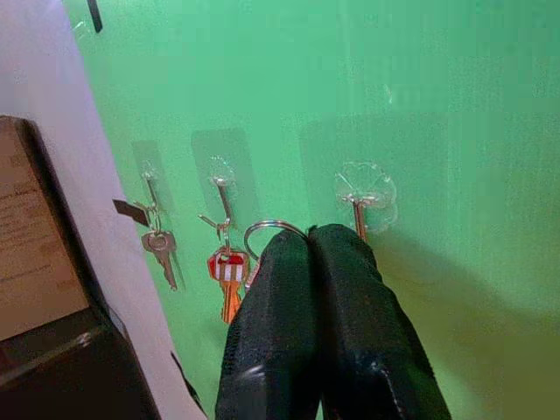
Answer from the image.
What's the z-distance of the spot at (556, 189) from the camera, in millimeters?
79 mm

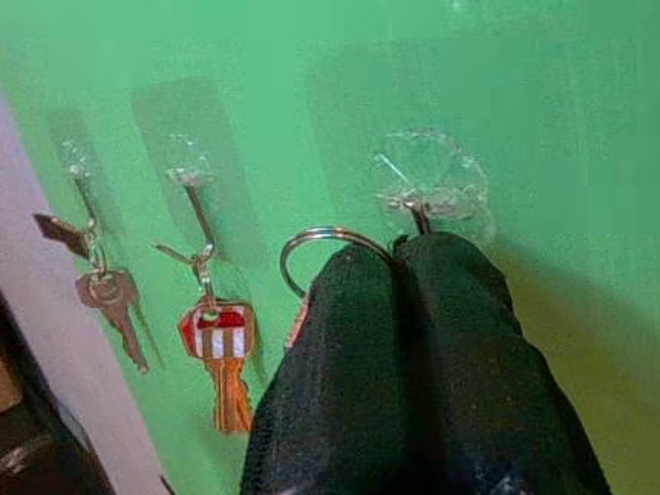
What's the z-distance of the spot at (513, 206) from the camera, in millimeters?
96 mm

